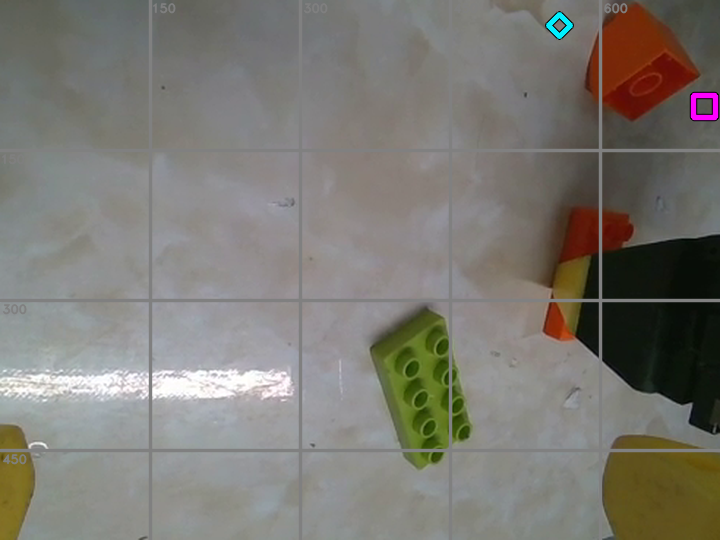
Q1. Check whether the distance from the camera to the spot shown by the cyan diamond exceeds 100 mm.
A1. Yep.

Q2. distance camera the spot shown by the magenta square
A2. Roughly 320 mm.

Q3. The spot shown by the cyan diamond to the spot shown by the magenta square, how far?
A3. Roughly 132 mm.

